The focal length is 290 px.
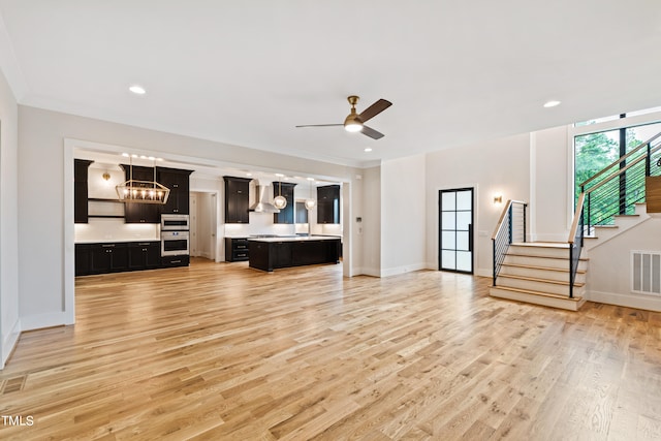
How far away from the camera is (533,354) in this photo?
299 cm

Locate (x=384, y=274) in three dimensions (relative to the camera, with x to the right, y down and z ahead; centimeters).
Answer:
(135, 133, 728)

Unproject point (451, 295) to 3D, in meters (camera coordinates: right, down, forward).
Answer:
(2.23, 1.39, 5.39)

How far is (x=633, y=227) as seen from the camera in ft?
15.6

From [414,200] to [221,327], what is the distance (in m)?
6.25

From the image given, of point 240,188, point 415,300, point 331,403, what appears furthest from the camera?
point 240,188

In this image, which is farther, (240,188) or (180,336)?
(240,188)

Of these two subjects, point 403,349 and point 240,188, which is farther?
point 240,188

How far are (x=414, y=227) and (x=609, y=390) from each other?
605 cm

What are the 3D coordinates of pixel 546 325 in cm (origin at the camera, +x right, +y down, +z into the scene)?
(284, 138, 385)

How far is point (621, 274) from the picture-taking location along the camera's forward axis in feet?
15.9

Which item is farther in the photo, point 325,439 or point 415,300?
point 415,300

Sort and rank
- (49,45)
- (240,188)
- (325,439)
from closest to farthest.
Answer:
1. (325,439)
2. (49,45)
3. (240,188)

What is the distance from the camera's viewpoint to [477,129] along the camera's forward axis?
4766 mm

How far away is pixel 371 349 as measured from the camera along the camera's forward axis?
3.09 m

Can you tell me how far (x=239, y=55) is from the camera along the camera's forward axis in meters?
2.68

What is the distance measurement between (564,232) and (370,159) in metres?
4.61

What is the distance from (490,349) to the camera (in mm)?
3111

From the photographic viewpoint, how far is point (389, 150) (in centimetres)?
619

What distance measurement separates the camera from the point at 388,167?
294 inches

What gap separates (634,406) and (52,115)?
21.8 feet

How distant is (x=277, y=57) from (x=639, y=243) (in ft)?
20.1

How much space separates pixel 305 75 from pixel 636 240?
5788 millimetres
